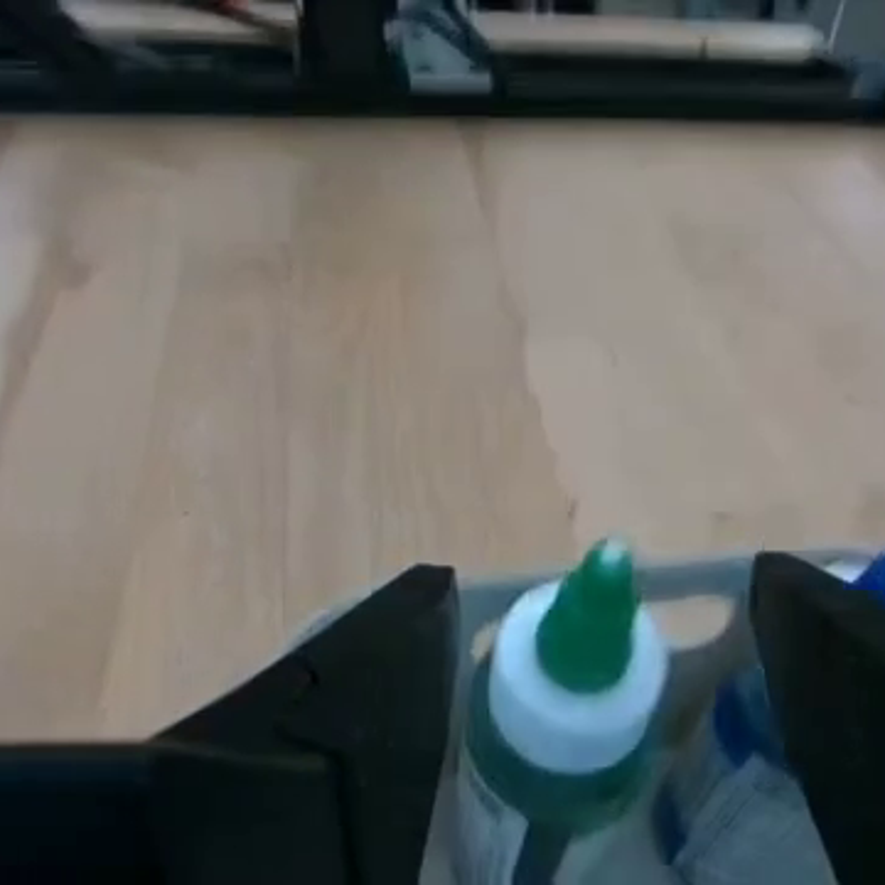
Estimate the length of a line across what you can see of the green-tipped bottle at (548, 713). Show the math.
Real span ≈ 2.9 cm
Edges: (470, 702), (648, 728)
Span in the image = √((648 − 470)² + (728 − 702)²) = 180 px
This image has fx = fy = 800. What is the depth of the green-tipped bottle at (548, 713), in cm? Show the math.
Distance from the camera = focal length × real span / span in the image = 800 × 2.9 / 180 = 12.9 cm
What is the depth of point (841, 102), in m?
0.52
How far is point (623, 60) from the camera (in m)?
0.53
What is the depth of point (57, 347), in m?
0.30
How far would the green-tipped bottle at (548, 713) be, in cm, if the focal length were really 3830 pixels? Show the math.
Distance from the camera = focal length × real span / span in the image = 3830 × 2.9 / 180 = 61.7 cm
